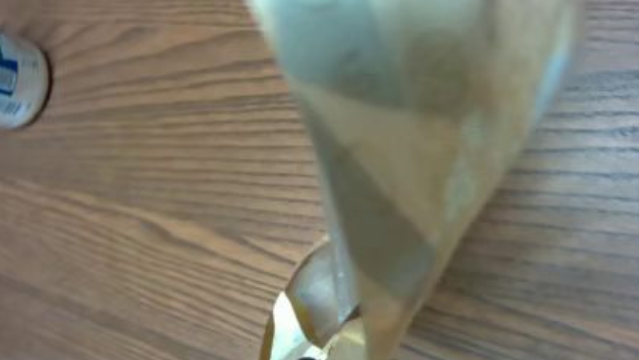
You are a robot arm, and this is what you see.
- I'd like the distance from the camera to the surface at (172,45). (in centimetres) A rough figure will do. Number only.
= 33
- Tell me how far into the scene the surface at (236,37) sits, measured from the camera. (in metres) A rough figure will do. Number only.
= 0.30
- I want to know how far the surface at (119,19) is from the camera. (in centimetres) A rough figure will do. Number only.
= 35
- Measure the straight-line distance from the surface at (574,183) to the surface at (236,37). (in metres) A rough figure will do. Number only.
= 0.20
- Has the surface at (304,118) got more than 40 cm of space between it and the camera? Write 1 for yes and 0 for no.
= 0
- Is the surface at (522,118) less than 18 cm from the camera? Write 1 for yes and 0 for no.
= 0
